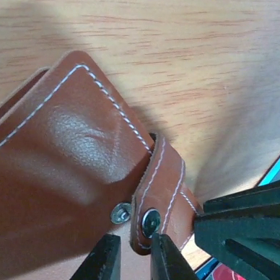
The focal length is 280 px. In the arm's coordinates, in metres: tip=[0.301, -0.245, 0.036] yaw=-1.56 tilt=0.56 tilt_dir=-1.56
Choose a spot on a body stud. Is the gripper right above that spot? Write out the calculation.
Body stud: at (120, 213)
Going straight down, the gripper lands at: (135, 249)
Offset right in the picture ≈ -0.002 m
Offset up in the picture ≈ 0.010 m
Picture right, in the arm's axes = (cos(yaw), sin(yaw)) = (cos(-1.56), sin(-1.56)) = (0.011, -1.000)
Picture up, in the arm's axes = (-sin(yaw), cos(yaw)) = (1.000, 0.011)
Move = offset right · picture right + offset up · picture up = -0.002 · (0.011, -1.000) + 0.010 · (1.000, 0.011) = (0.010, 0.002) m
Goal = tip + move = (0.301, -0.245) + (0.010, 0.002) = (0.311, -0.243) m
Length of the move = √(0.010² + 0.002²) = 0.010 m
Lined up (within 0.02 m)? 0.010 < 0.02, so yes
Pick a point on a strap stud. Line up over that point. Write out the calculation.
Strap stud: at (151, 221)
Going straight down, the gripper lands at: (135, 249)
Offset right in the picture ≈ 0.006 m
Offset up in the picture ≈ 0.009 m
Picture right, in the arm's axes = (cos(yaw), sin(yaw)) = (cos(-1.56), sin(-1.56)) = (0.011, -1.000)
Picture up, in the arm's axes = (-sin(yaw), cos(yaw)) = (1.000, 0.011)
Move = offset right · picture right + offset up · picture up = 0.006 · (0.011, -1.000) + 0.009 · (1.000, 0.011) = (0.009, -0.006) m
Goal = tip + move = (0.301, -0.245) + (0.009, -0.006) = (0.310, -0.251) m
Length of the move = √(0.009² + (-0.006)²) = 0.011 m
Lined up to begin with (within 0.02 m)? 0.011 < 0.02, so yes
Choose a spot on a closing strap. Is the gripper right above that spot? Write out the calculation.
Closing strap: at (161, 187)
Going straight down, the gripper lands at: (135, 249)
Offset right in the picture ≈ 0.013 m
Offset up in the picture ≈ 0.018 m
Picture right, in the arm's axes = (cos(yaw), sin(yaw)) = (cos(-1.56), sin(-1.56)) = (0.011, -1.000)
Picture up, in the arm's axes = (-sin(yaw), cos(yaw)) = (1.000, 0.011)
Move = offset right · picture right + offset up · picture up = 0.013 · (0.011, -1.000) + 0.018 · (1.000, 0.011) = (0.018, -0.013) m
Goal = tip + move = (0.301, -0.245) + (0.018, -0.013) = (0.319, -0.258) m
Length of the move = √(0.018² + (-0.013)²) = 0.022 m
Lined up (within 0.02 m)? 0.022 ≥ 0.02, so no
